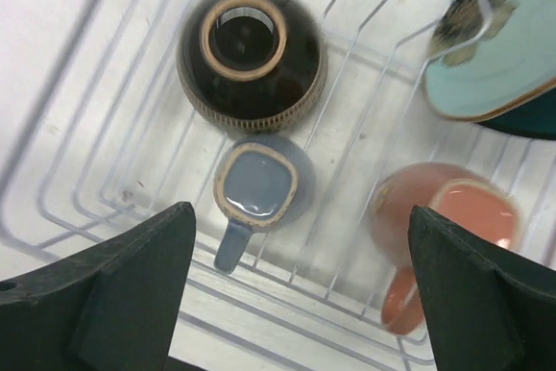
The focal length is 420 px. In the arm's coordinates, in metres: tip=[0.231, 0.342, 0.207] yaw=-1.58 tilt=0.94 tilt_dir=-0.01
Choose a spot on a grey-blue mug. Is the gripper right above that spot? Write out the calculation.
Grey-blue mug: pixel (258, 185)
Spot straight below the gripper: (302, 204)
Gap right in the picture ≈ -0.024 m
Gap up in the picture ≈ 0.011 m
Picture right, in the arm's axes = (cos(yaw), sin(yaw)) = (cos(-1.58), sin(-1.58)) = (-0.009, -1.000)
Picture up, in the arm's axes = (-sin(yaw), cos(yaw)) = (1.000, -0.009)
Move = gap right × picture right + gap up × picture up = -0.024 × (-0.009, -1.000) + 0.011 × (1.000, -0.009) = (0.011, 0.024) m
Target = tip + move = (0.231, 0.342) + (0.011, 0.024) = (0.242, 0.366) m
Distance to move = √(0.011² + 0.024²) = 0.026 m
Lined up (within 0.02 m)? 0.026 ≥ 0.02, so no
